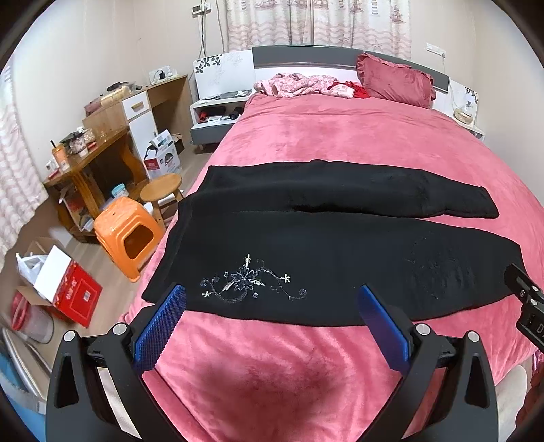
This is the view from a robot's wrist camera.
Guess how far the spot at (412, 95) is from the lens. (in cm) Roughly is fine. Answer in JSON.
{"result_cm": 114}

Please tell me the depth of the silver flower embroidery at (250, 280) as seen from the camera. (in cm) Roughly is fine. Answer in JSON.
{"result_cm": 28}

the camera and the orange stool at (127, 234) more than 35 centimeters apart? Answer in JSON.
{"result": true}

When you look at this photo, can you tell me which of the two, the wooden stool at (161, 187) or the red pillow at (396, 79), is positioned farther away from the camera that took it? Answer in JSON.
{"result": "red pillow"}

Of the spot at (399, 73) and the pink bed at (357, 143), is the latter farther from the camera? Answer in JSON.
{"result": false}

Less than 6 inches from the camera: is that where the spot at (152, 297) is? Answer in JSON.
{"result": false}

